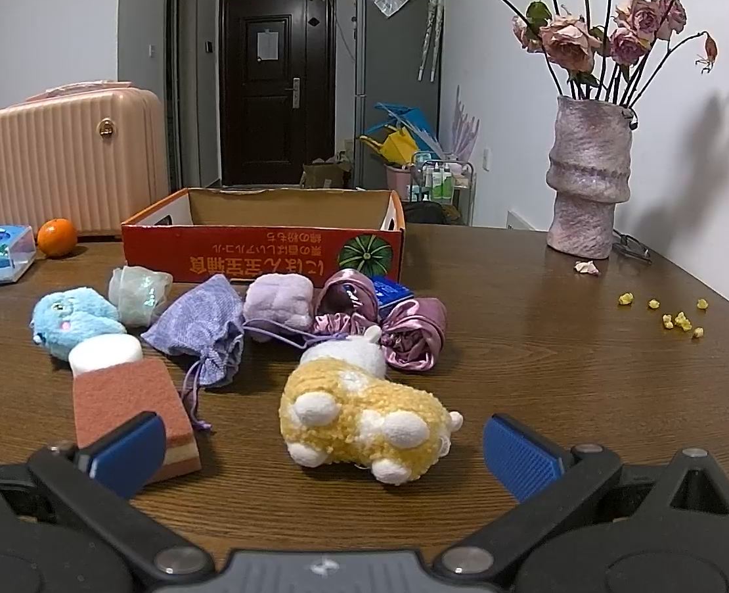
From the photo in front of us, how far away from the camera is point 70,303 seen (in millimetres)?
377

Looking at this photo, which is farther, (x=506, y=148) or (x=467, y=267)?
(x=506, y=148)

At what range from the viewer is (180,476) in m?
0.265

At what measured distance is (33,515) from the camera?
0.233 ft

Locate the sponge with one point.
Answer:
(131, 408)

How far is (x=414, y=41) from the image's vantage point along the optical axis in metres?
2.856

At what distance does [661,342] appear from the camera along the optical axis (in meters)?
0.451

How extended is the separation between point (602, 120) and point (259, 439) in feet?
2.011

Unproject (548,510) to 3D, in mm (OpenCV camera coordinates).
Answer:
(30, 34, 69)

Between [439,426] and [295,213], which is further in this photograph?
[295,213]

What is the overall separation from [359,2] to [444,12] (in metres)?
0.545

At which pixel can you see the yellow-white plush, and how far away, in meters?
(364, 415), 0.264 meters

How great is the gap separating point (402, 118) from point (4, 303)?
247.6 centimetres

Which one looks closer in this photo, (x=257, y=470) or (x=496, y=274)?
(x=257, y=470)

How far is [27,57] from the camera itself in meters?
2.285

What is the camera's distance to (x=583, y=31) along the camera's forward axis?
1.531ft

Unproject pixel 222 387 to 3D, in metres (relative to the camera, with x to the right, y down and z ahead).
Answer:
(-0.106, 0.069, 0.355)

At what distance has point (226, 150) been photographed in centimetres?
476.9

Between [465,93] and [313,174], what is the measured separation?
7.518 feet
